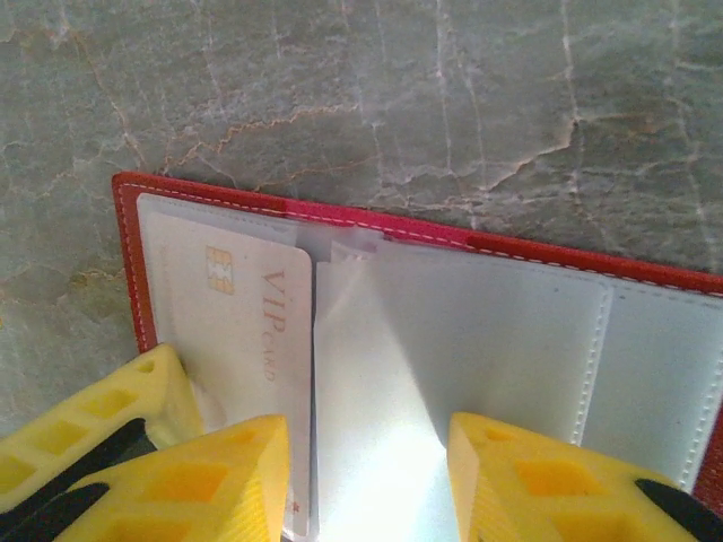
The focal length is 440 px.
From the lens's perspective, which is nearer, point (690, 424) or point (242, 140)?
point (690, 424)

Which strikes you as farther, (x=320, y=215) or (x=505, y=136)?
(x=320, y=215)

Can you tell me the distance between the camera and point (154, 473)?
68 millimetres

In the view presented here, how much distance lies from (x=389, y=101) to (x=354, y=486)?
95 millimetres

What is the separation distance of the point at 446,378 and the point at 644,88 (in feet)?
0.21

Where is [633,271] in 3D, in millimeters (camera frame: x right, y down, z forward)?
(46, 1, 75)

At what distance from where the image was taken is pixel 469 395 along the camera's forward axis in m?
0.09

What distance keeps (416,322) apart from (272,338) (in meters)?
0.04

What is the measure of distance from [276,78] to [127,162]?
60 millimetres

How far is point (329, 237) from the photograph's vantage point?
0.10 meters

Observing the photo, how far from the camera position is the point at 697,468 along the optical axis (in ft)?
0.26

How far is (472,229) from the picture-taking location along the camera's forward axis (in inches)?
3.43

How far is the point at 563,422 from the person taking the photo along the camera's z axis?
0.09m

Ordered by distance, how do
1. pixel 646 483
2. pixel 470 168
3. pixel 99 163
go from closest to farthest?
pixel 646 483 < pixel 470 168 < pixel 99 163

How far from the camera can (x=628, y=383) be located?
8.0 cm

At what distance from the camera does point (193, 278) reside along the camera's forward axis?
0.12 m

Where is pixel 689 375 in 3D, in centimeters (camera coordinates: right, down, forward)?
(5.6, 1.9, 7.5)

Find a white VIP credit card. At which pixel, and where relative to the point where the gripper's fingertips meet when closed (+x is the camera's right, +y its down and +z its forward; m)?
[253, 322], offset (-0.030, -0.021, 0.022)
